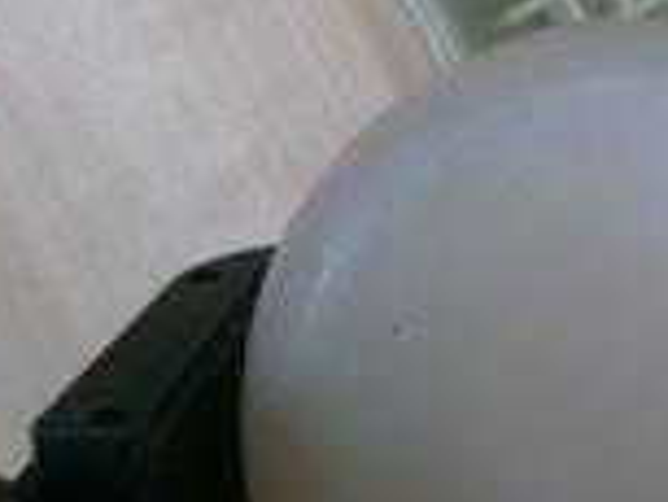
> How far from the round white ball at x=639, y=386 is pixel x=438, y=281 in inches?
0.7 in
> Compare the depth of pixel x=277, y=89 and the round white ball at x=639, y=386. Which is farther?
pixel x=277, y=89
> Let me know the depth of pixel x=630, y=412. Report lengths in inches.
2.7 in
